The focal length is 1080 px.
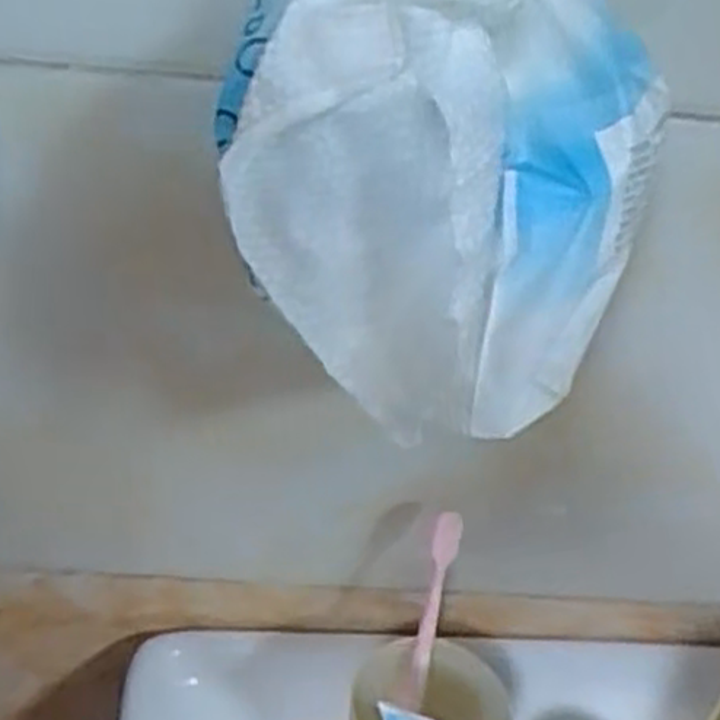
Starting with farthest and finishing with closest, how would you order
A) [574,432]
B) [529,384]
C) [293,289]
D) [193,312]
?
[574,432] > [193,312] > [529,384] > [293,289]

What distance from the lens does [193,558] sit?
0.593m

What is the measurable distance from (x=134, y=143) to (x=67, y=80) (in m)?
0.043

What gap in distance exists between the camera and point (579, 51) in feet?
1.075

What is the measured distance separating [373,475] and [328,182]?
278mm

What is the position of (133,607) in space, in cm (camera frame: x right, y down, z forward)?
(-13.1, 14.2, 61.6)

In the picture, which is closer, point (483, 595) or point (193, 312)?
point (193, 312)

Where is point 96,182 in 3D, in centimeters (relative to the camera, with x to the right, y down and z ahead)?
(-11.6, -7.8, 46.8)

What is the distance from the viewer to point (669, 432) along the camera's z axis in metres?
0.541

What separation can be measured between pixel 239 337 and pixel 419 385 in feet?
0.626

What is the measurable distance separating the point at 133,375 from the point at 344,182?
235mm

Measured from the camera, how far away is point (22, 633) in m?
0.620

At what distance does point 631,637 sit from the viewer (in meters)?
0.658

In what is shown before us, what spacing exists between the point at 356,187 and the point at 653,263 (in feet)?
0.679

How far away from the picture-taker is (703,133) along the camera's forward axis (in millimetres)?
434

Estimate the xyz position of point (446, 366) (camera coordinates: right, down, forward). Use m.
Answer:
(0.024, 0.002, 0.306)

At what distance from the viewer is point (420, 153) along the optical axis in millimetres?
308

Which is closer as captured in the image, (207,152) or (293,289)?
(293,289)

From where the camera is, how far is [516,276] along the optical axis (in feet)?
1.092

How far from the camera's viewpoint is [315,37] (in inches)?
11.74

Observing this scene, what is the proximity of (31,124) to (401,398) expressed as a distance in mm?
221

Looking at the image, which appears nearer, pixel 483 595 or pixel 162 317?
pixel 162 317

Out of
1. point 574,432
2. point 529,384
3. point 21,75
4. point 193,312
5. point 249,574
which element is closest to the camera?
point 529,384
